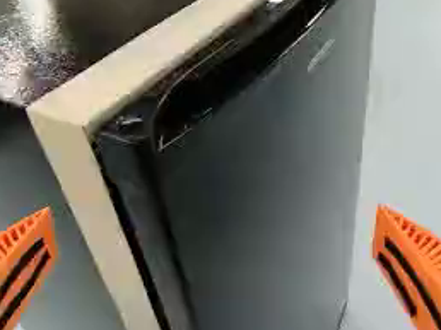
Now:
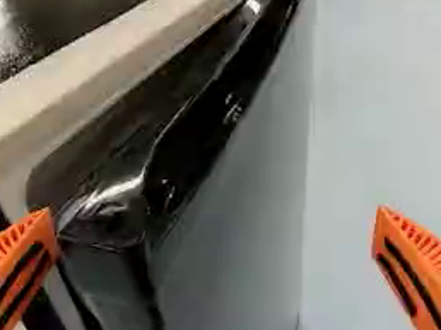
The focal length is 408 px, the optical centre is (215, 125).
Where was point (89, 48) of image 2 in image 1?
[182, 22]
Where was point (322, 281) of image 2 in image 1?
[369, 270]
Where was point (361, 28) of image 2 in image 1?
[407, 20]
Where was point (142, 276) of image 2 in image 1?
moved
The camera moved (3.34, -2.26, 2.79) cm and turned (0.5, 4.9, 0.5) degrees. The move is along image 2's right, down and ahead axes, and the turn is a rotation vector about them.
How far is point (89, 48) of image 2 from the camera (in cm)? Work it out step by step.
In image 1: (182, 22)
Lens distortion: small
With the camera's turn undone = (182, 22) rotated by (-0.5, -4.9, -0.5) degrees = (146, 25)
Shift in x = 146 - 89 = 57 px
Pixels from centre = 146 - 215 = -69 px
Depth = (focal length * move right - pixels from centre * move ahead) / shift = (408 * 3.34 - (-69) * 2.79) / 57 = (1362.72 - (-192.51)) / 57 = 1555.23 / 57 = 27.3 cm
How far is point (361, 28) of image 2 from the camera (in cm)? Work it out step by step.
In image 1: (407, 20)
Lens distortion: small
With the camera's turn undone = (407, 20) rotated by (-0.5, -4.9, -0.5) degrees = (365, 26)
Shift in x = 365 - 361 = 4 px, too small to triangulate
Estimated depth: about 233.7 cm
